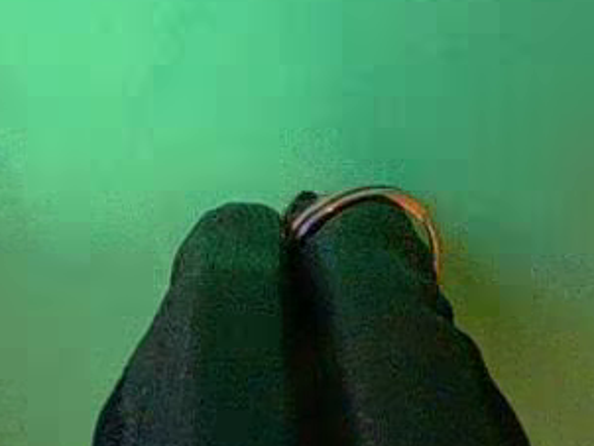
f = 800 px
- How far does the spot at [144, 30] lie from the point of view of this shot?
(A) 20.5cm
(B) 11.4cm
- (B)
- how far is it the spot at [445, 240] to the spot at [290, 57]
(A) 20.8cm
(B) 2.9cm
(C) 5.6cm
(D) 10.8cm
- (B)
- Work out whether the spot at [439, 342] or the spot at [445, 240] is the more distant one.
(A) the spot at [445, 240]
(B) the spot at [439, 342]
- (A)
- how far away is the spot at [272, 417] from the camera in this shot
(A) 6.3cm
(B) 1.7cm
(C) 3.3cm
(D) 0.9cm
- (A)
